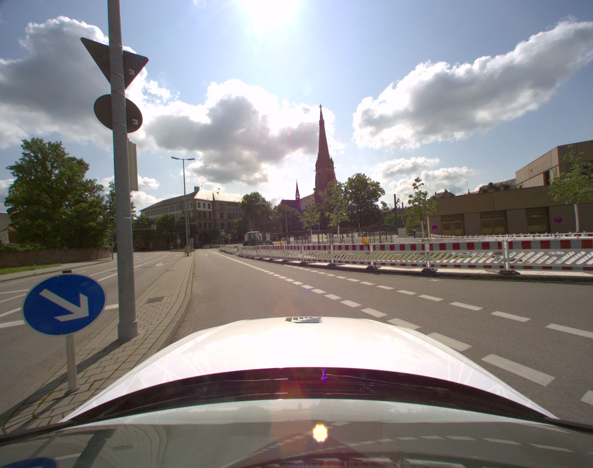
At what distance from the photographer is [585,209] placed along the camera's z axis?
666 inches

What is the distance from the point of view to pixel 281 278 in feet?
27.0

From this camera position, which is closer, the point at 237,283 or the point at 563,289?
the point at 563,289

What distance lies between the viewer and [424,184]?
633 inches

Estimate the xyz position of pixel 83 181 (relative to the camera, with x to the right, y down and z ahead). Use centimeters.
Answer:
(-4128, -957, 4212)

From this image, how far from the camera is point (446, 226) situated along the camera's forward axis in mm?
21515

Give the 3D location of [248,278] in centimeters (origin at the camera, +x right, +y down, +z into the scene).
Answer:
(-203, 174, 857)

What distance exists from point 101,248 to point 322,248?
2090 inches

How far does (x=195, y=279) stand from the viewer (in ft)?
30.1

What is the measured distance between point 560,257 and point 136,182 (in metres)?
12.9

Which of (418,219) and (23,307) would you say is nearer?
(23,307)

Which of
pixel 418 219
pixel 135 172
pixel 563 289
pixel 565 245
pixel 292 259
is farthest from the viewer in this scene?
pixel 418 219

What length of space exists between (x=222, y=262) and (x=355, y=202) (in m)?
57.6

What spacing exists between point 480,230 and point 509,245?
1622 cm

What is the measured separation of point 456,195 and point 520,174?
10.9 meters

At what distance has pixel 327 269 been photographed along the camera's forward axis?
1001cm

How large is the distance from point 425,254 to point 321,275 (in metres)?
10.5

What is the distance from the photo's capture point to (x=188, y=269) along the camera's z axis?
11765mm

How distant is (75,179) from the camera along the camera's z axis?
1643 inches

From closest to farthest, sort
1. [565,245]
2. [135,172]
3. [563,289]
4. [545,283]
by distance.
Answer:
[135,172], [563,289], [545,283], [565,245]

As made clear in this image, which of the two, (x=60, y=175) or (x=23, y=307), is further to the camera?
(x=60, y=175)

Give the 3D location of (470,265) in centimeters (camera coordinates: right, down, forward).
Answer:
(574, 110, 753)

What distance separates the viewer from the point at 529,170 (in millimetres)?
22487
